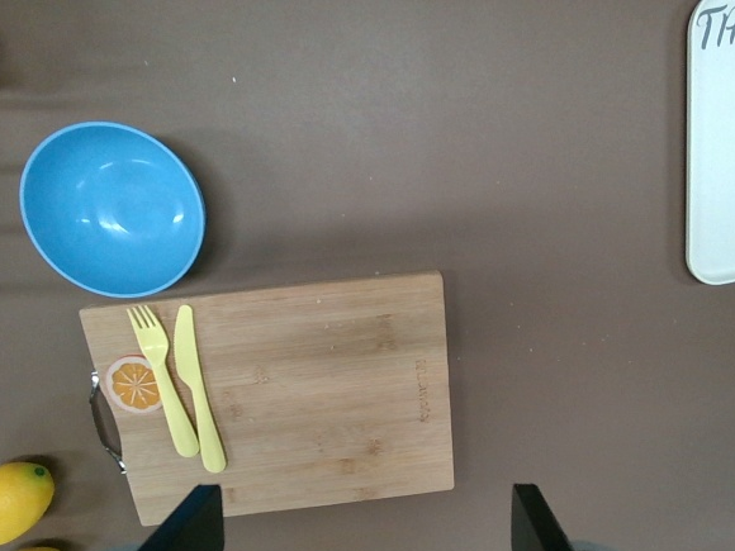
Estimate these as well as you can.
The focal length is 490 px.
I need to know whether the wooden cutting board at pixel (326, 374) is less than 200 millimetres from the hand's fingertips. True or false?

False.

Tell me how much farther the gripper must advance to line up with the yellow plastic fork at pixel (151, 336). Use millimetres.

It's 278 millimetres.

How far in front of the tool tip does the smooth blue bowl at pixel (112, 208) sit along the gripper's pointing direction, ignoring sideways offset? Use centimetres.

Around 25.7 centimetres forward.

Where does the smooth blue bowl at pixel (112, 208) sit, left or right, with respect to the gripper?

My answer: left.

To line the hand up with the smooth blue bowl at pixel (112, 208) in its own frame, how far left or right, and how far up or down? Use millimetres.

Move the gripper 232 millimetres left and 125 millimetres up.

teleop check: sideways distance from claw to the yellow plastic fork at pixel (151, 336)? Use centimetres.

21.4 centimetres left or so.

